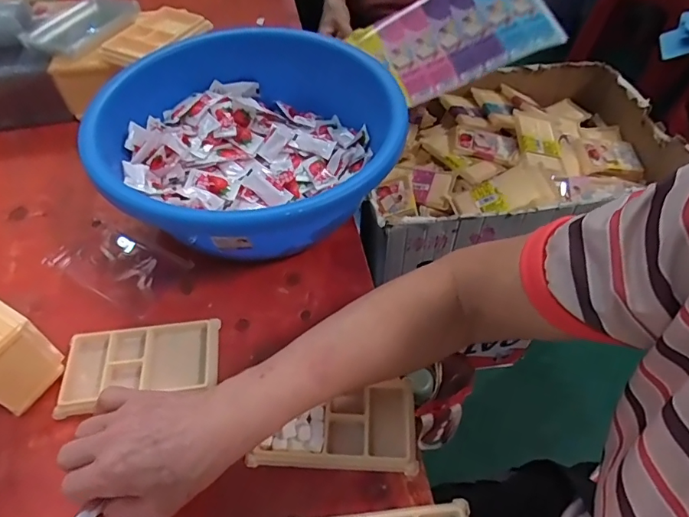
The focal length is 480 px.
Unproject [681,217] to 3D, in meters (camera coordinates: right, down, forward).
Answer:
(0.163, -0.020, 0.230)

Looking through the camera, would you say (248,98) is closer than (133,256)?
No

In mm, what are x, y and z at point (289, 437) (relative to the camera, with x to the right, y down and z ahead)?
(-44, 145, 385)

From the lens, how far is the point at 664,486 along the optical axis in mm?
238

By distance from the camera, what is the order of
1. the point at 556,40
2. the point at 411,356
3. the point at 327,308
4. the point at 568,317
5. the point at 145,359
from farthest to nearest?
1. the point at 556,40
2. the point at 327,308
3. the point at 145,359
4. the point at 411,356
5. the point at 568,317

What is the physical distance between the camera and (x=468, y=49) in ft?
2.429

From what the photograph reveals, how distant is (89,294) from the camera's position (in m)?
0.488

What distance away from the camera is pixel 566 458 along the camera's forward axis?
39.92 inches

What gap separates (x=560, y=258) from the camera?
0.934 feet

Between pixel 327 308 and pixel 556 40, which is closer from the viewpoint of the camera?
pixel 327 308

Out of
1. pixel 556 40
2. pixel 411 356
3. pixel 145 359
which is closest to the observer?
pixel 411 356

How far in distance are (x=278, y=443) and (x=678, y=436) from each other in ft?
0.897

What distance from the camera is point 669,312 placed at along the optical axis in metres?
0.242

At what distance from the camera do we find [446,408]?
34.13 inches

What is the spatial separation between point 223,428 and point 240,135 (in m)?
0.367

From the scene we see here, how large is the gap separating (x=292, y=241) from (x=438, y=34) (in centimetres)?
48.1

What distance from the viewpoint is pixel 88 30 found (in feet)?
2.281

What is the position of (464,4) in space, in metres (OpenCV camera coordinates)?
(0.188, -0.399, 0.748)

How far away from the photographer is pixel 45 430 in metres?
0.406

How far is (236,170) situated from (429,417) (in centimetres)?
58.9

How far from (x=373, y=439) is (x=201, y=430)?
0.142 metres

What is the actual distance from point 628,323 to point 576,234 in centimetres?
5.8
